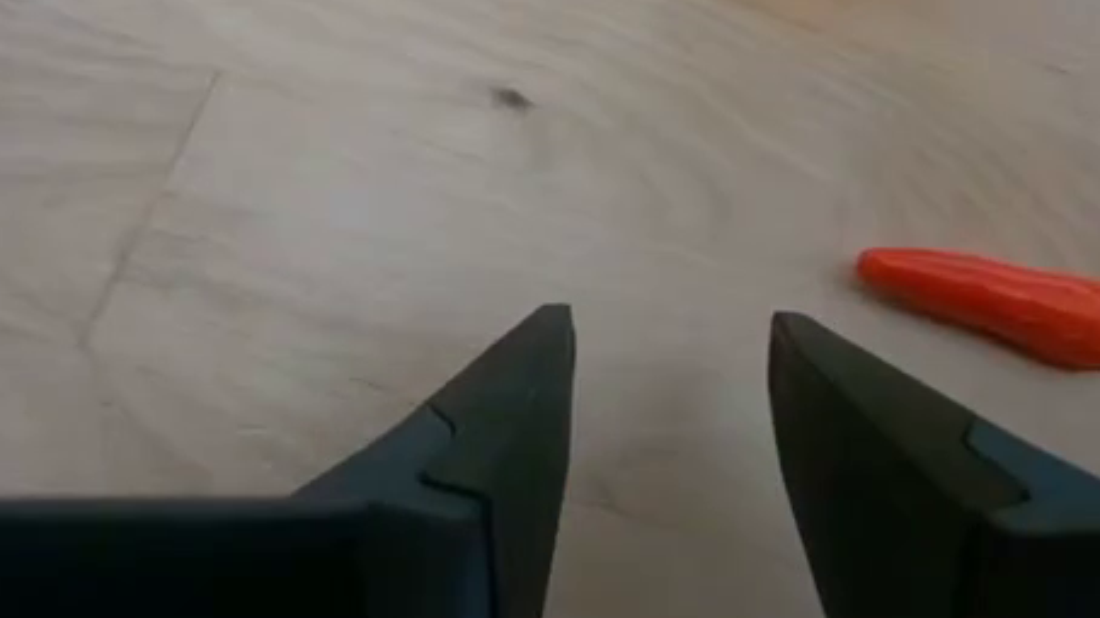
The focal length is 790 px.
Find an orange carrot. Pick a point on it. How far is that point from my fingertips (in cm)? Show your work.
Where the fingertips would meet: at (681, 339), depth ≈ 10.9 cm
Orange carrot: at (1067, 318), depth ≈ 13.6 cm
Ahead = object depth - fingertip depth = 13.6 - 10.9 = 2.7 cm
Right of the fingertips ≈ 7.0 cm
Down from the fingertips ≈ 0.1 cm
Distance = √(ahead² + right² + down²) = √(2.7² + 7.0² + 0.1²) = 7.5 cm
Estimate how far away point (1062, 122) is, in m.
0.164
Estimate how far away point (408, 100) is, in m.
0.135
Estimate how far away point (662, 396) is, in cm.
13.0
